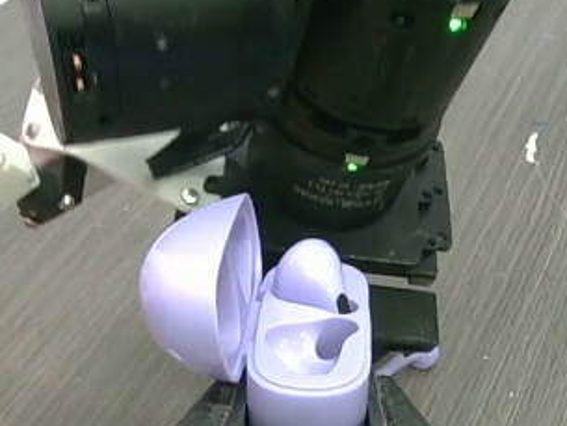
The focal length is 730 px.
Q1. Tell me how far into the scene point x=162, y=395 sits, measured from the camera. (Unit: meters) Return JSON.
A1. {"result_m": 0.350}

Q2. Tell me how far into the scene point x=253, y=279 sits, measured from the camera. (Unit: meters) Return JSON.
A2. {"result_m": 0.136}

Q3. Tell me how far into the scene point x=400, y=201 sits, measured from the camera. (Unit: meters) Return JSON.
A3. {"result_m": 0.264}

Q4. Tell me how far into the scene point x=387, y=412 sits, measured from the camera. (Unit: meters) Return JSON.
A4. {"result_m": 0.114}

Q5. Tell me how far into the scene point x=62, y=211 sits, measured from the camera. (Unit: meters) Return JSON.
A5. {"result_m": 0.254}

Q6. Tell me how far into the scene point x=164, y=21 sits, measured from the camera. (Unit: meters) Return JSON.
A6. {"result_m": 0.156}

